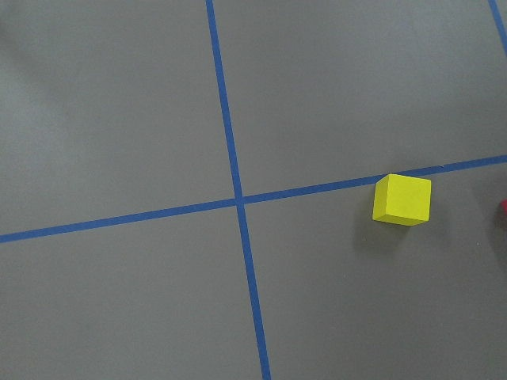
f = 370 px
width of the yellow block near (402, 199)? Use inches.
2.6 inches

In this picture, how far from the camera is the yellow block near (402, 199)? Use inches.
16.7 inches

